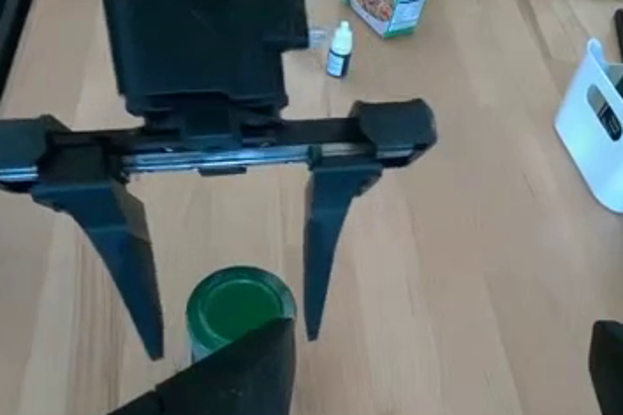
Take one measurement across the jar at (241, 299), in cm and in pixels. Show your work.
Actual span ≈ 4.3 cm
Edge pixels: (187, 325), (283, 281)
Span in the image = sqrt((283 - 187)^2 + (325 - 281)^2) = 106 px
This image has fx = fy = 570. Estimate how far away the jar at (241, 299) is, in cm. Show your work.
Distance = focal length * actual span / span in the image = 570 * 4.3 / 106 = 23.1 cm
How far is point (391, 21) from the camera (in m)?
0.535
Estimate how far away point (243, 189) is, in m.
0.408
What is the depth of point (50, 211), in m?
0.361
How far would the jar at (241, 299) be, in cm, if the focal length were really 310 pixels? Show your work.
Distance = focal length * actual span / span in the image = 310 * 4.3 / 106 = 12.6 cm
